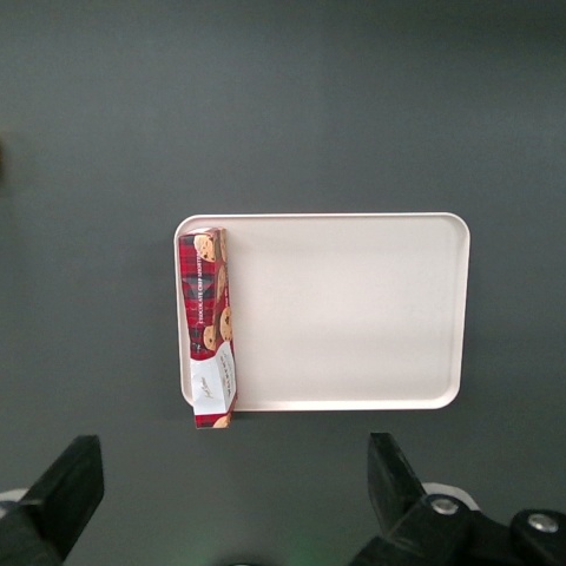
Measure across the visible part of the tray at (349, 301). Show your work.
Actual span ≈ 26.6 cm
Opposite edges: (322, 215), (323, 409)
Span in pixels = sqrt((323 - 322)^2 + (409 - 215)^2) = 194 px
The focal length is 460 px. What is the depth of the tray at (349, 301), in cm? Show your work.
Distance from the camera = focal length * actual span / span in pixels = 460 * 26.6 / 194 = 63.1 cm
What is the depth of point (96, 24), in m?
0.55
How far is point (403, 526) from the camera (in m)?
0.10
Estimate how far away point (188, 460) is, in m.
0.66
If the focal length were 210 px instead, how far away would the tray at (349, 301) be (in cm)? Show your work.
Distance from the camera = focal length * actual span / span in pixels = 210 * 26.6 / 194 = 28.8 cm
